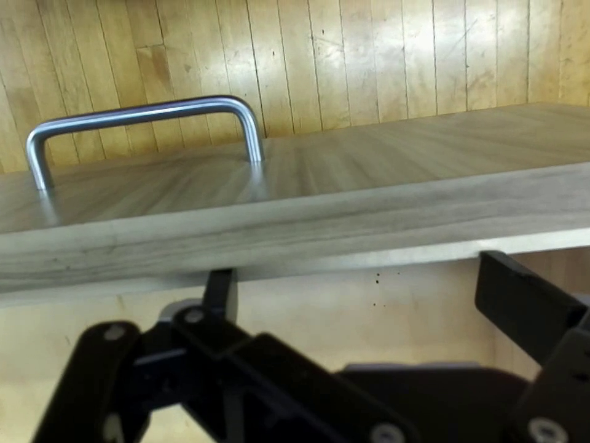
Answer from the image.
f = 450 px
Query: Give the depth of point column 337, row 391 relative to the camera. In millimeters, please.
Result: Roughly 79mm.
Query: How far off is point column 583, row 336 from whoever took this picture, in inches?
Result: It's roughly 3.9in from the lens.
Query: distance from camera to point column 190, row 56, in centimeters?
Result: Depth: 88.0cm.
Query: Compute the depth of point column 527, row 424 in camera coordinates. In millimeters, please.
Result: Estimated at 73mm.
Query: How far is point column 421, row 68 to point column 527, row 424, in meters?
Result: Around 0.905m, point to point.
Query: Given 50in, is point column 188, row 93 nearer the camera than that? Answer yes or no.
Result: Yes.
